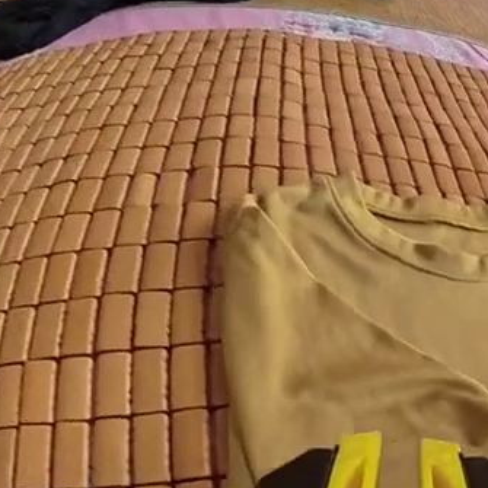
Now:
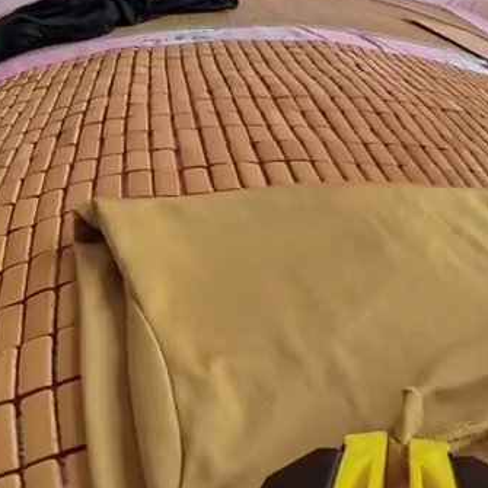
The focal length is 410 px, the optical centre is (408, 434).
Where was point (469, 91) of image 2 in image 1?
out of view
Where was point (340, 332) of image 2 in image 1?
out of view
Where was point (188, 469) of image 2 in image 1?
out of view
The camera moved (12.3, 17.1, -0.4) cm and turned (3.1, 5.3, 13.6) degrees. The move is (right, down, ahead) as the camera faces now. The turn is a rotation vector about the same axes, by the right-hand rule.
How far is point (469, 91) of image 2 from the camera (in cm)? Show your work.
In image 1: out of view, so can't triangulate
Estimated depth ≈ 63.7 cm
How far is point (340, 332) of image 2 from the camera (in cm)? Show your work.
In image 1: out of view, so can't triangulate
Estimated depth ≈ 27.4 cm
